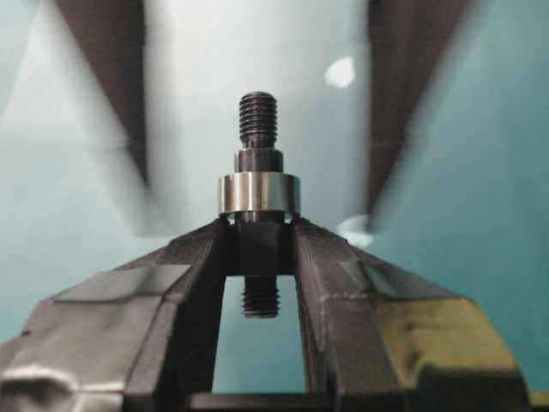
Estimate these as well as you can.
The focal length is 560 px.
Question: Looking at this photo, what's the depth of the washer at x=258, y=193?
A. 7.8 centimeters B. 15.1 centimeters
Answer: B

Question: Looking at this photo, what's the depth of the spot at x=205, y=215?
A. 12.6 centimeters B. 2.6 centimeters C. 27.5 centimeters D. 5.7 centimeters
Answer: C

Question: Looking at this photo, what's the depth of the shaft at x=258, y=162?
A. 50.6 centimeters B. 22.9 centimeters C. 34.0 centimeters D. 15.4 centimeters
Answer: D

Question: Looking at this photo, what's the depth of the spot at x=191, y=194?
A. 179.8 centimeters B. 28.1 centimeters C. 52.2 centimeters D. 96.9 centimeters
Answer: B

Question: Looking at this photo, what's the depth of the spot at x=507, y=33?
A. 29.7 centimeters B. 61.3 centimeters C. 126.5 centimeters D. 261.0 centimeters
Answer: A

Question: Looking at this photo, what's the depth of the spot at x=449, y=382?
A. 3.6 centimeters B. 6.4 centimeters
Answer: B

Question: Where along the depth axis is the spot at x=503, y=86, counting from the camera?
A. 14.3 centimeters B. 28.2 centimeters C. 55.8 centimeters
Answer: B

